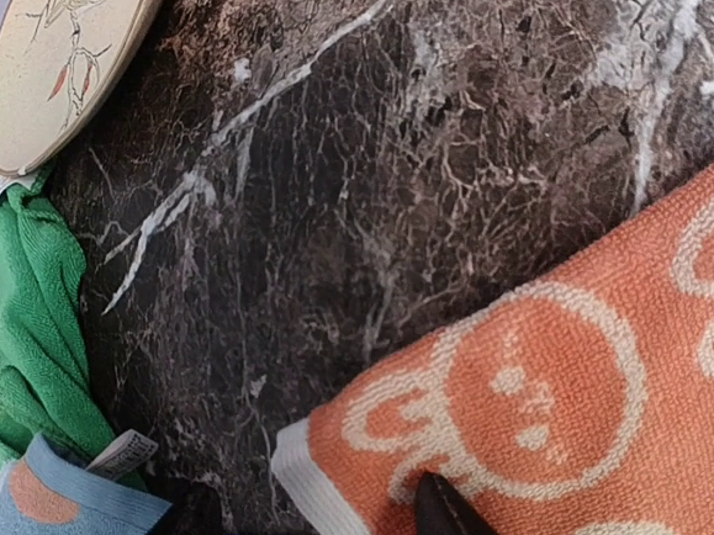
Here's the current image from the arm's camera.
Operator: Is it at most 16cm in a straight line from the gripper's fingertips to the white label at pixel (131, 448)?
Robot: Yes
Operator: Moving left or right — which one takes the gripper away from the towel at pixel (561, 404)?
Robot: Left
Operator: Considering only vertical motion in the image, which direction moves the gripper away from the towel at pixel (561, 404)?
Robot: Down
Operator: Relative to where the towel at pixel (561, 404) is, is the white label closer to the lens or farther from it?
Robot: Farther
